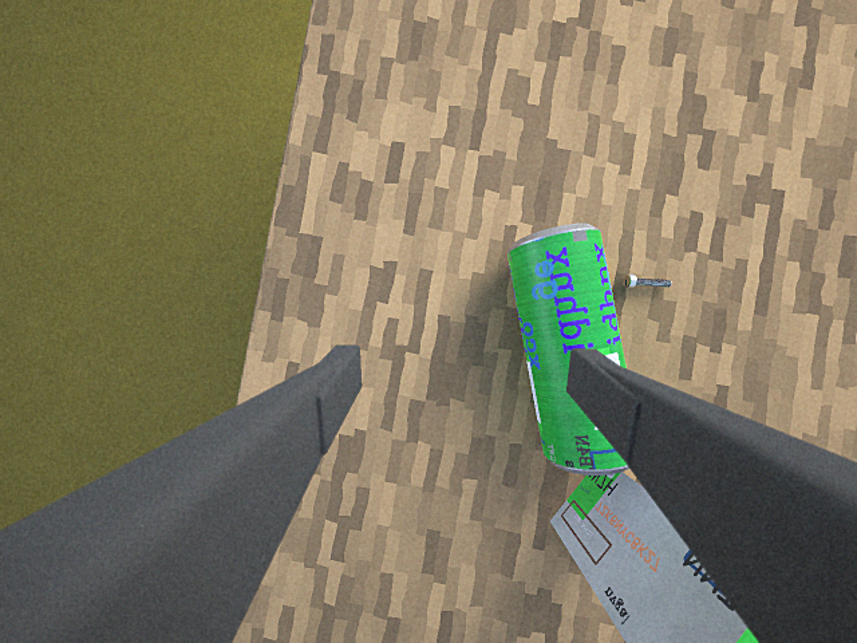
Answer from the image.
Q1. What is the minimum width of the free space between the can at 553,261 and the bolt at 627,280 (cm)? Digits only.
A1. 2.9

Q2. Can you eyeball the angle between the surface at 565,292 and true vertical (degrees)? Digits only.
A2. 73

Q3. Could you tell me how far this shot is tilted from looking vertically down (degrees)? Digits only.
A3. 2

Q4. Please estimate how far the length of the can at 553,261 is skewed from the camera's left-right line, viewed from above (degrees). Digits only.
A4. 80

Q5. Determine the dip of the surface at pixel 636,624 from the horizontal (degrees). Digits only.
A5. 90

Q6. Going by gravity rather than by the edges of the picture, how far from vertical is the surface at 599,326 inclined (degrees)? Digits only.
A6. 76

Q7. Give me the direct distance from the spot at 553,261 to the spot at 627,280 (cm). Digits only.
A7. 7.9

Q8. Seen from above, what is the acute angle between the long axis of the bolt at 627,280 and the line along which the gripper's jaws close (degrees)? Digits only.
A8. 3

